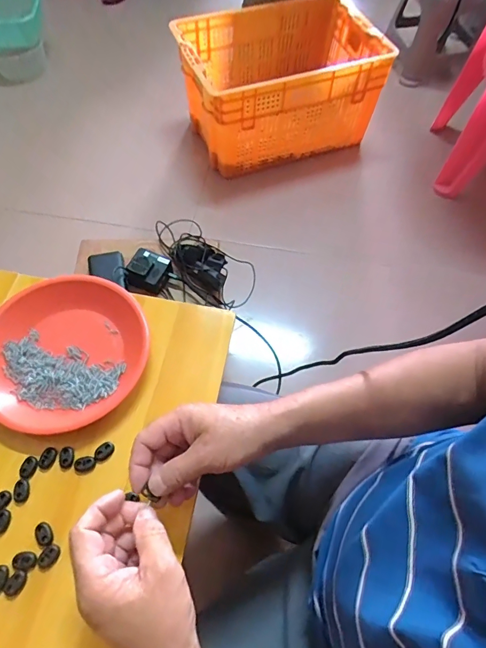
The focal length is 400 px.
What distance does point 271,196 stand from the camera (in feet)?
5.025

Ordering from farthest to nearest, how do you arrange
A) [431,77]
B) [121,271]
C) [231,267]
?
1. [431,77]
2. [231,267]
3. [121,271]

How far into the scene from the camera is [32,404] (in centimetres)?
45.3

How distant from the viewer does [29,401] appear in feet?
1.489

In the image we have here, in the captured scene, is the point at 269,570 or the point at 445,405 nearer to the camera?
the point at 445,405

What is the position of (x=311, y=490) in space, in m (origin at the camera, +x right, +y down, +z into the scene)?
(0.085, 0.207, 0.497)

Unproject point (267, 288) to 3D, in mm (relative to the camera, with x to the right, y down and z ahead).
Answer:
(80, -117, 1321)

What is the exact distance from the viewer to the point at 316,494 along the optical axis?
1.633 feet

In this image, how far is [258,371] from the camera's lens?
1049 millimetres

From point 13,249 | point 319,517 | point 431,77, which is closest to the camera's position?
point 319,517

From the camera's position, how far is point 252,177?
1410mm

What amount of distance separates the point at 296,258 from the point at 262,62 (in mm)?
775

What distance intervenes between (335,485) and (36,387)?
0.377 m

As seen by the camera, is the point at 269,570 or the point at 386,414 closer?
the point at 386,414

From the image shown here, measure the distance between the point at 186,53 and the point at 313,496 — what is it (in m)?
1.249

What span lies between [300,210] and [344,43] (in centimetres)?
57.9

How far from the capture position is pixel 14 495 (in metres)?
0.410

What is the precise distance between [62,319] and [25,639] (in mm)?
322

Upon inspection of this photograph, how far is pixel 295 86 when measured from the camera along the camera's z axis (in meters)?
1.114

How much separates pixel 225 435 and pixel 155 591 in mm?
121

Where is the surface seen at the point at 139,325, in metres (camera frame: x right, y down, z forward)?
(-0.125, 0.002, 0.484)

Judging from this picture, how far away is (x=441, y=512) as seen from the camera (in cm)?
27.7
